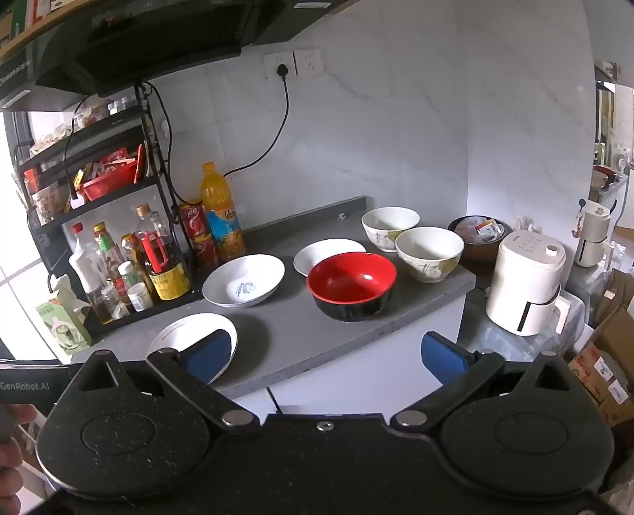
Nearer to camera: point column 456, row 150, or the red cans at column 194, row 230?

red cans at column 194, row 230

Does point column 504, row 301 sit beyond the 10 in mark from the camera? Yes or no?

yes

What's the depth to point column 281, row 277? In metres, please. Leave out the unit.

0.628

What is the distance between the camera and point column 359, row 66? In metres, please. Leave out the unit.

0.749

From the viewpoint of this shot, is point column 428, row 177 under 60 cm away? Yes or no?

no

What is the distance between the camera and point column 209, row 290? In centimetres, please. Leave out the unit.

63.2

